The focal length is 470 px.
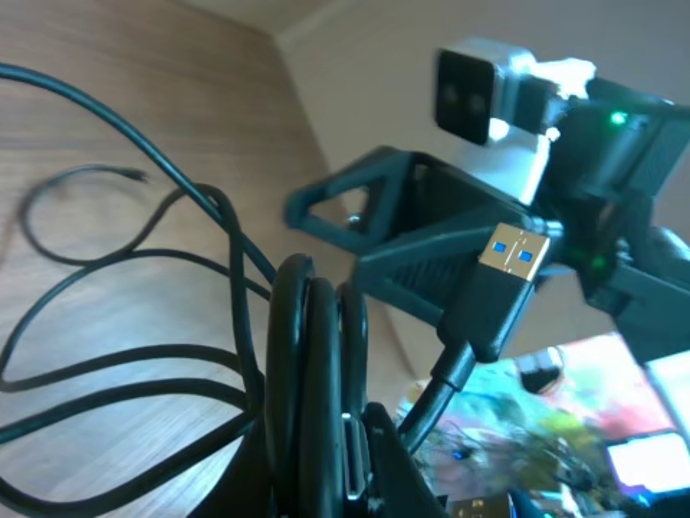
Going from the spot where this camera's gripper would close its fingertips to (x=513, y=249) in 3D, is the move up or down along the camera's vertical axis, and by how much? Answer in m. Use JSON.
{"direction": "up", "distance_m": 0.038}

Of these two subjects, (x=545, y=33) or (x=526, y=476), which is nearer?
(x=545, y=33)

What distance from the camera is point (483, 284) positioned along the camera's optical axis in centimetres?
21.0

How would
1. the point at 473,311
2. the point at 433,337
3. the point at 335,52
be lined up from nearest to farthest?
the point at 473,311, the point at 335,52, the point at 433,337

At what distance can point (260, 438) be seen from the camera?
0.07 metres

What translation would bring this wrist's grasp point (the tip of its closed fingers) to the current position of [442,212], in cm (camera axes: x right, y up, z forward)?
(5.7, 5.9, 15.8)

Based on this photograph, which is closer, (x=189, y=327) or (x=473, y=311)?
(x=473, y=311)

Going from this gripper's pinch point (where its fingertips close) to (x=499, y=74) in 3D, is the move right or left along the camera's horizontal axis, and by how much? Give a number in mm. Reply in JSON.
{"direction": "right", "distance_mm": 74}

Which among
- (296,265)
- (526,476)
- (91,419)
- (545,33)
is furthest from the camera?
(526,476)

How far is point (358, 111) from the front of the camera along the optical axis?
0.92 m

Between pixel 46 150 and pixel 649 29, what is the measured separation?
844mm

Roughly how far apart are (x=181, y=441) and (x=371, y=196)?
341 millimetres

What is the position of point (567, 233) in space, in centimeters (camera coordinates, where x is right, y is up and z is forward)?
(13.3, 1.5, 28.5)

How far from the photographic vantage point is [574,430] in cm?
237.7

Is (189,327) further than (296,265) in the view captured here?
Yes

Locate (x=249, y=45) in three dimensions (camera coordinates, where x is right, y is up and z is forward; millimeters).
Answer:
(-174, 388, 838)

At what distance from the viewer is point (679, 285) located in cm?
27.0

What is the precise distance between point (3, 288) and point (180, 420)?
0.676ft

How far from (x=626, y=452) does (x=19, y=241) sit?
255.9cm

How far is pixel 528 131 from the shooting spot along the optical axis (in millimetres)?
223

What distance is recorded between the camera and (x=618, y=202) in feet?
0.88

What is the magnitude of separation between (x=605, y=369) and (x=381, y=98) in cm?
197.5

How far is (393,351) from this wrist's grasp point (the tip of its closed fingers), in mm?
883

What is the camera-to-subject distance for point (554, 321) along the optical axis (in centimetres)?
86.9

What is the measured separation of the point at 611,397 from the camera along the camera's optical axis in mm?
2279

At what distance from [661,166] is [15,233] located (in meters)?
0.47

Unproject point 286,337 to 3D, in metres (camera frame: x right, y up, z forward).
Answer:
(-0.010, -0.013, 0.077)
